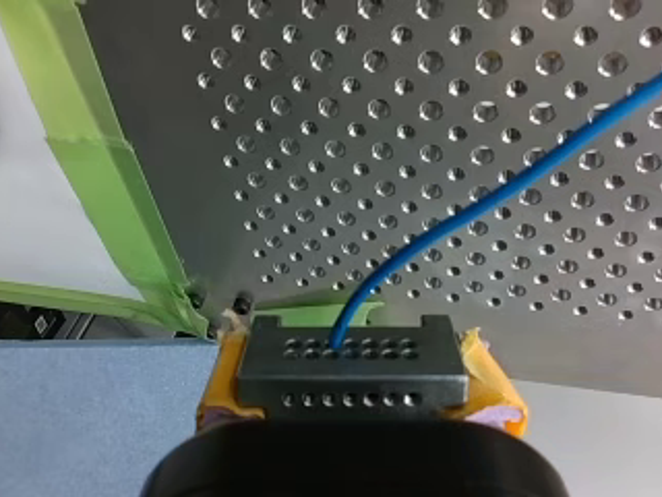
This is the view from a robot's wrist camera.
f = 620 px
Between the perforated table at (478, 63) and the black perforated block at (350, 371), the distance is 15.6 centimetres.
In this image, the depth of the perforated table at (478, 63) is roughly 22.3 centimetres.
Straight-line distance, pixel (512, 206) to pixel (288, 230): 11.0 centimetres.
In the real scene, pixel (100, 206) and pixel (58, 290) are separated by 11.0 centimetres, point to point.
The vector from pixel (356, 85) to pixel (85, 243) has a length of 20.0 centimetres.
